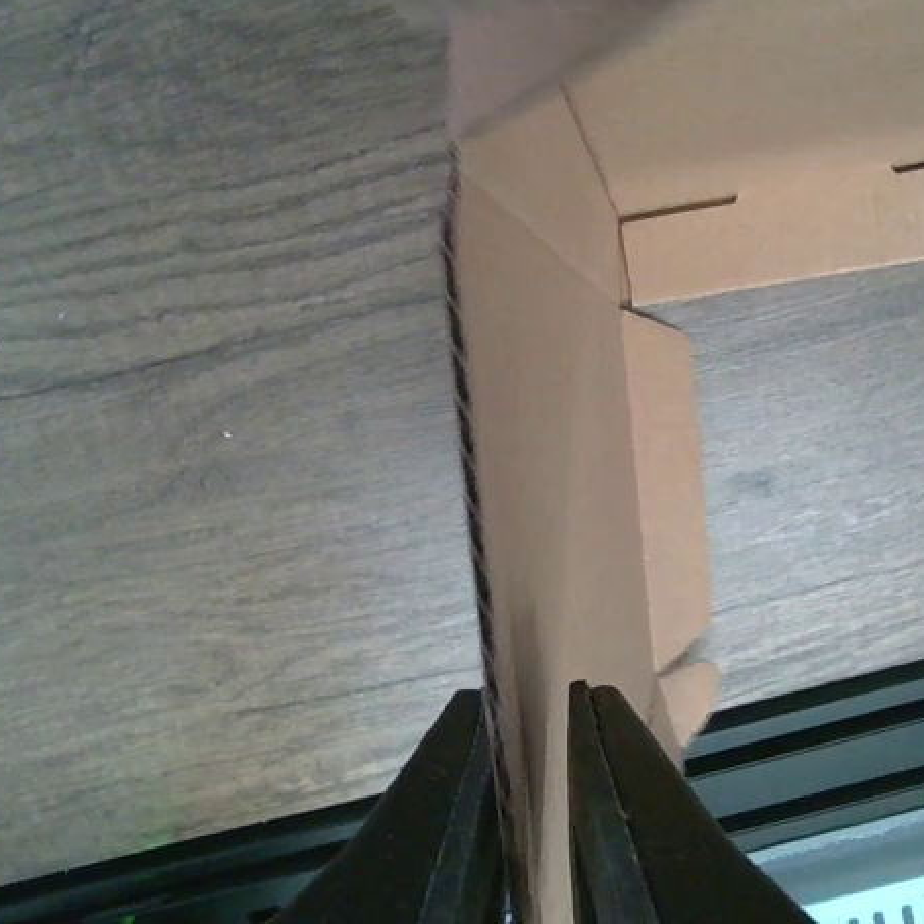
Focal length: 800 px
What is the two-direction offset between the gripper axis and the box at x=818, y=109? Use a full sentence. The alignment correction needed for the box at x=818, y=109 in gripper coordinates is 66mm to the right and 64mm up.
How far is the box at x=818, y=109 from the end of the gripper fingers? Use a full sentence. The straight-line distance between the gripper tips and the box is 159mm.
